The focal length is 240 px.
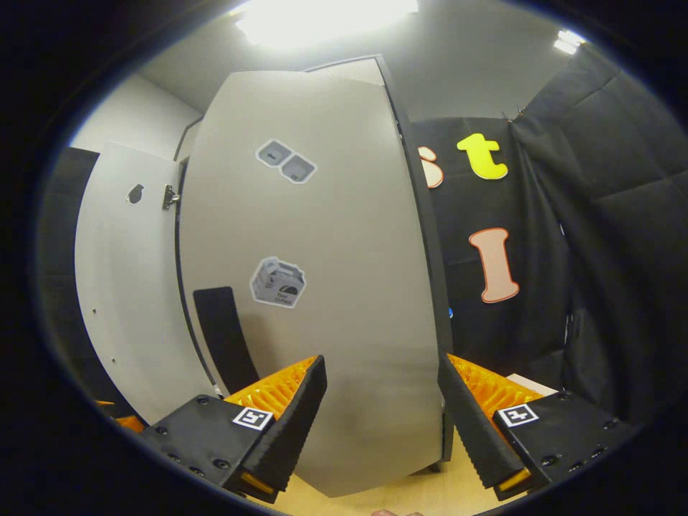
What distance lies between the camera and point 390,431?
0.738ft

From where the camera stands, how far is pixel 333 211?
0.816ft

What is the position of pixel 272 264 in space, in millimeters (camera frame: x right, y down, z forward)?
(-79, 7, 240)

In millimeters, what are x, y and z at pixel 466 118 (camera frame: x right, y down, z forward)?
(571, -811, 810)

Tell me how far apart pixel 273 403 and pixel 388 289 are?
0.185 meters

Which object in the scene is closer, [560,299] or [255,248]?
[255,248]

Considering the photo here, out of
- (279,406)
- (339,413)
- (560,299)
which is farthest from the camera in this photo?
(560,299)

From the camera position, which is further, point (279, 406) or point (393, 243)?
point (393, 243)

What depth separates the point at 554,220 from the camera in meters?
0.584

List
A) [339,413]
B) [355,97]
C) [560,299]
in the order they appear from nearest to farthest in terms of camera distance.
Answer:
[339,413] → [355,97] → [560,299]

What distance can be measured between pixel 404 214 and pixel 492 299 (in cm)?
64.8

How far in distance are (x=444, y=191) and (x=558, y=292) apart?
0.641 m

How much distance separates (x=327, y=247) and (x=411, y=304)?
0.118 m

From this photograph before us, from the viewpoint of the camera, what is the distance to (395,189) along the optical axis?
0.250m

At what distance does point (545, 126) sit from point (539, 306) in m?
0.849

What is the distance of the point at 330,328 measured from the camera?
239mm

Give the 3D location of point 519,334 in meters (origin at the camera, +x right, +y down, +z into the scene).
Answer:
(0.650, 0.331, 0.617)

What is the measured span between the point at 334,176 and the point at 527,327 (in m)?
0.889

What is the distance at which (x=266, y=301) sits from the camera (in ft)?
0.779

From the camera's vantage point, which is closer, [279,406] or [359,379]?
[279,406]

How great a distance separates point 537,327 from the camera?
1.944 ft

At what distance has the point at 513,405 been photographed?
56 mm

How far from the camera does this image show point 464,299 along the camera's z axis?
678 mm
